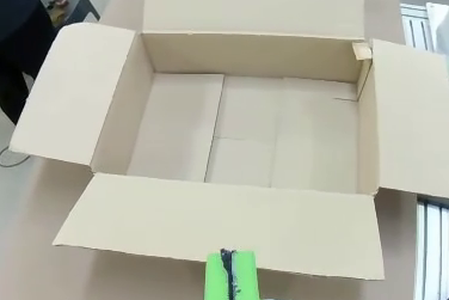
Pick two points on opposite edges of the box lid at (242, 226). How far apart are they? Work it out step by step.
Real span ≈ 33.5 cm
Edges: (70, 213), (379, 238)
Span in pixels = √((379 − 70)² + (238 − 213)²) = 310 px
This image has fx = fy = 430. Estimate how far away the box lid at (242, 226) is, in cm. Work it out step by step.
Distance from the camera = focal length × real span ÷ span in pixels = 430 × 33.5 ÷ 310 = 46.5 cm
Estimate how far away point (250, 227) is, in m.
0.440
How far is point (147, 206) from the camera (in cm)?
47.9
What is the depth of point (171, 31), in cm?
65.2
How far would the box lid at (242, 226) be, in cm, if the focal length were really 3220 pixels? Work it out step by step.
Distance from the camera = focal length × real span ÷ span in pixels = 3220 × 33.5 ÷ 310 = 348.0 cm
